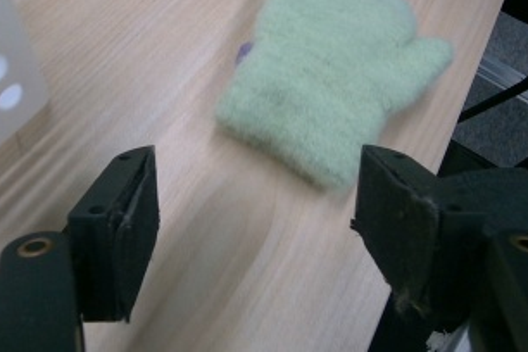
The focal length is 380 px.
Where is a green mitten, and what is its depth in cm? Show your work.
Position in the image: (340, 66)
Edge pixels: (256, 26), (390, 111)
Apparent span = sqrt((390 - 256)**2 + (111 - 26)**2) = 159 px
Physical span ~ 6.3 cm
Depth = focal length * physical span / apparent span = 380 * 6.3 / 159 = 15.1 cm
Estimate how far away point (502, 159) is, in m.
0.99
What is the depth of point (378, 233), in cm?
8.8
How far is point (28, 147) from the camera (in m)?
0.14
